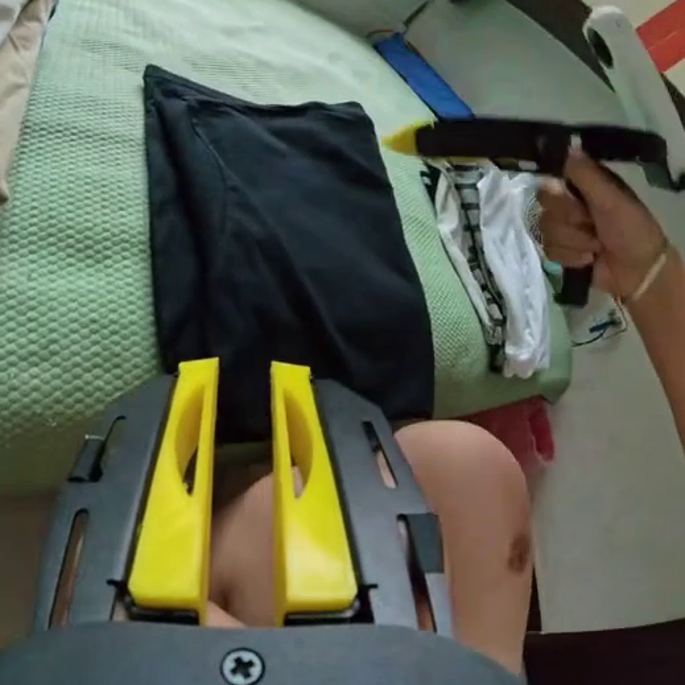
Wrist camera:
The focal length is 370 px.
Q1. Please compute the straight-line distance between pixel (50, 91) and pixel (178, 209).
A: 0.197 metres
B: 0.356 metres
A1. A: 0.197 metres

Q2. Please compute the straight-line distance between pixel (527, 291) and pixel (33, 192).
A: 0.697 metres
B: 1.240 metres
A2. A: 0.697 metres

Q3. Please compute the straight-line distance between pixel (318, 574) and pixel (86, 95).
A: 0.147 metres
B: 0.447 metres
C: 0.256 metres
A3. B: 0.447 metres

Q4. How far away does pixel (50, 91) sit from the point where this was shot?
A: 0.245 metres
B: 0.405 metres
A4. A: 0.245 metres

